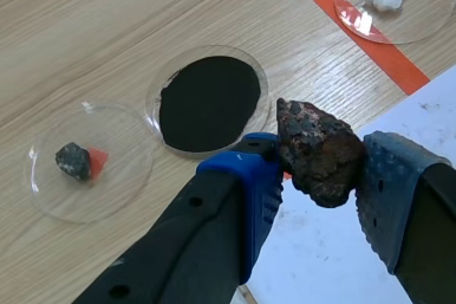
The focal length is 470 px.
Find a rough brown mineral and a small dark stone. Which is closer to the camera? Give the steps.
Rough brown mineral: pixel (318, 153), depth ≈ 13.9 cm
Small dark stone: pixel (71, 160), depth ≈ 30.4 cm
Compare the depths: 13.9 < 30.4
Closer: rough brown mineral
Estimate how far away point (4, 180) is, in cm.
32.7
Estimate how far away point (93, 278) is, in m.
0.286
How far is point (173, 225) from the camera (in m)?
0.095
